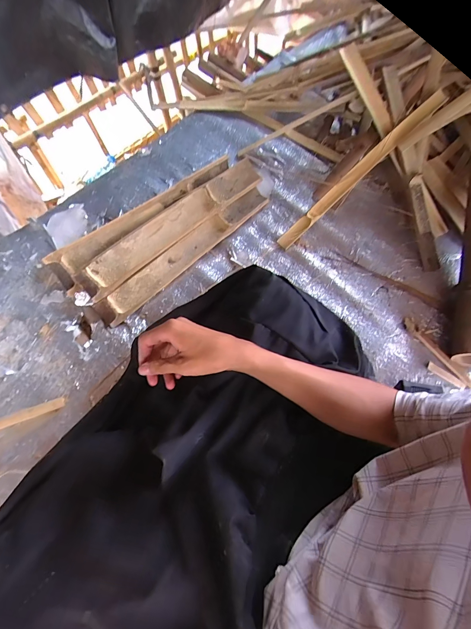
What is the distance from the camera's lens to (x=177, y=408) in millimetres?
516

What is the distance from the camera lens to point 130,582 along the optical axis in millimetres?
355

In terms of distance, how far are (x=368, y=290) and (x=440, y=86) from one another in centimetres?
55.9

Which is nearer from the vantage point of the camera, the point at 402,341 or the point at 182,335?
the point at 182,335

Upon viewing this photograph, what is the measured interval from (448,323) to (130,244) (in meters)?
0.738

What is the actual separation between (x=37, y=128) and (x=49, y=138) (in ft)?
0.246

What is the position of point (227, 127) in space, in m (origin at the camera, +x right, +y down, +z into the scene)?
(-0.024, -0.563, 0.906)

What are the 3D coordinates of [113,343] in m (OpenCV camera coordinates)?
(-0.269, 0.063, 0.661)

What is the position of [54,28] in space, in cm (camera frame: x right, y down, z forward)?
(-54.0, -85.2, 89.4)

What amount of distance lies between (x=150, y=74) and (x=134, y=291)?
43.75 inches

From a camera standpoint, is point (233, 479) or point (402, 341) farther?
point (402, 341)

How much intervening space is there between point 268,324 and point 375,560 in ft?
1.001

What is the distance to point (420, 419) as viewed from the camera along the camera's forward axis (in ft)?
1.236

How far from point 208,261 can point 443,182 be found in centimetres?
64.6

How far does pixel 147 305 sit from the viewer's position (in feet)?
2.312

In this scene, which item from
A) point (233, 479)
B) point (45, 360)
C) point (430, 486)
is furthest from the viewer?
point (45, 360)

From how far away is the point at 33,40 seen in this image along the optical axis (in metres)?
0.897

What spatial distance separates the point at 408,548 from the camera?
0.269 m

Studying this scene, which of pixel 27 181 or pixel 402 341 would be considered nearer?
pixel 402 341

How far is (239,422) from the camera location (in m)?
0.438

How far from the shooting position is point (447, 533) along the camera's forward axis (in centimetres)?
24.7

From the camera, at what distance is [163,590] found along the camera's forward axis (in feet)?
1.166

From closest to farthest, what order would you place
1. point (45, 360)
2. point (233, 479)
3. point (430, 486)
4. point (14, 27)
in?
1. point (430, 486)
2. point (233, 479)
3. point (45, 360)
4. point (14, 27)
